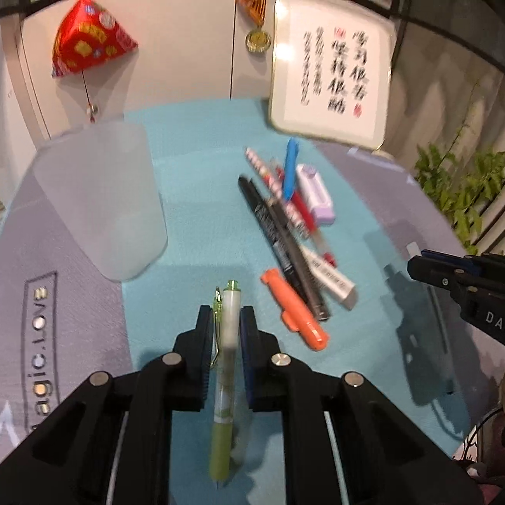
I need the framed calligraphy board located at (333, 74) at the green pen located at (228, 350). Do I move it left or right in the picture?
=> left
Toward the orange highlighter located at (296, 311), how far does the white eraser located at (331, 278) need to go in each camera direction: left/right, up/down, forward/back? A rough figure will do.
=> 32 millimeters left, 20 millimeters down, 16 millimeters back
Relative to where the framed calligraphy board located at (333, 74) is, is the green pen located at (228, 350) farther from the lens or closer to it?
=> closer
